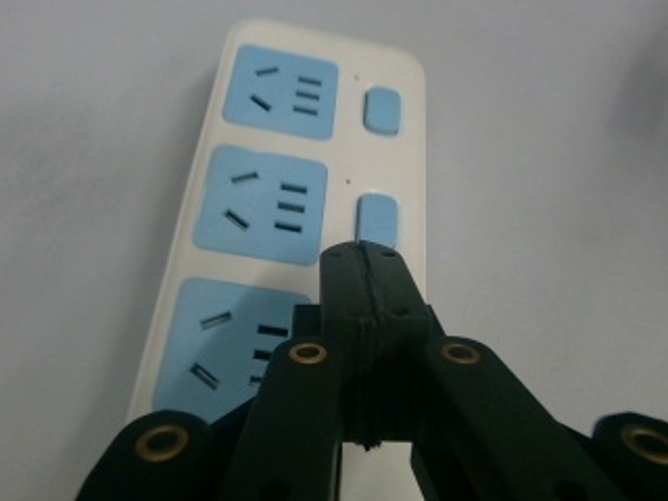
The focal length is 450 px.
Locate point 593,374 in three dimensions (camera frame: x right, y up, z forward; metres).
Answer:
(0.088, -0.042, 0.157)

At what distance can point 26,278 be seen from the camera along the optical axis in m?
0.132

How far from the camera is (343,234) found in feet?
0.417

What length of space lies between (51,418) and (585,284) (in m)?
0.181

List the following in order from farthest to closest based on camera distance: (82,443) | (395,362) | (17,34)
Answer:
1. (17,34)
2. (82,443)
3. (395,362)

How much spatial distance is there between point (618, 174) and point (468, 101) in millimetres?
71

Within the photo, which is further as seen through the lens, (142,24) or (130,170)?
(142,24)

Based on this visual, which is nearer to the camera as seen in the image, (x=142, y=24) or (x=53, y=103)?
(x=53, y=103)

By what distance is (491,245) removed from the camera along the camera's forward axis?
0.170m

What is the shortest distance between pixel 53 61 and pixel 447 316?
0.566 ft

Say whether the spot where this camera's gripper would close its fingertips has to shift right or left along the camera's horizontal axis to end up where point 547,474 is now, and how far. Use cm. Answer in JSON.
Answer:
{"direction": "right", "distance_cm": 1.8}

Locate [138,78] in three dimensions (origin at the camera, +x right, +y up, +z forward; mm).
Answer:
(-75, 66, 169)

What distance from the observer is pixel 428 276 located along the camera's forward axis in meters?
0.160

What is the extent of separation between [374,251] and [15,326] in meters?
0.108

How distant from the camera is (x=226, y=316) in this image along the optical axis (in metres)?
0.112

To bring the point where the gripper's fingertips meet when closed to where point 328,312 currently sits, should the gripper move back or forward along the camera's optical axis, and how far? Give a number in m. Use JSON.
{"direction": "back", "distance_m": 0.034}

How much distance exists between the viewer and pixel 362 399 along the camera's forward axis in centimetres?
7.7

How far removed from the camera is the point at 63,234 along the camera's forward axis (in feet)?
0.459

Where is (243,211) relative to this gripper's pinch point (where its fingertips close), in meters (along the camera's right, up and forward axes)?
(-0.030, 0.017, 0.011)

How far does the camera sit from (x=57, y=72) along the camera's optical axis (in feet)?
0.536

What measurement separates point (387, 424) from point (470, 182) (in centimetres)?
12.5

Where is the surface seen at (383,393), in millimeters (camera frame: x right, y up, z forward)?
(8, -24, 77)

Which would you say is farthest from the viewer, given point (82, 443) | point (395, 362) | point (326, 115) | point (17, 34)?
point (17, 34)

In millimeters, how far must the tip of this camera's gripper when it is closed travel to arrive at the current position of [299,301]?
16

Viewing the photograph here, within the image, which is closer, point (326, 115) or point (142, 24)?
point (326, 115)

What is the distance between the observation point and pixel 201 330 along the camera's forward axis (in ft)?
0.358

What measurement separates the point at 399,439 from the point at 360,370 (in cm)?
1.4
